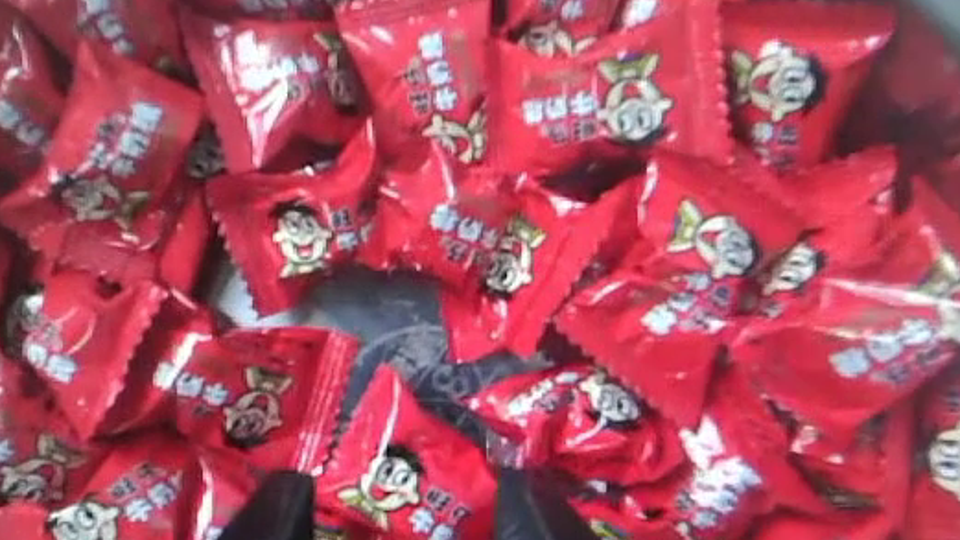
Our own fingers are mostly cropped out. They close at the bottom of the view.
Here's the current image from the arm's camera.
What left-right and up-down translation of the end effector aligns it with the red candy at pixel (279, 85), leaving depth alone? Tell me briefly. 22 mm to the left and 50 mm up.
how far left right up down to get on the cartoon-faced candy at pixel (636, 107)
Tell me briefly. Approximately 40 mm to the right and 47 mm up.
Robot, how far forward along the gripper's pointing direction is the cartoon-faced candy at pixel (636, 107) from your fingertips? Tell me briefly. It's 56 mm.
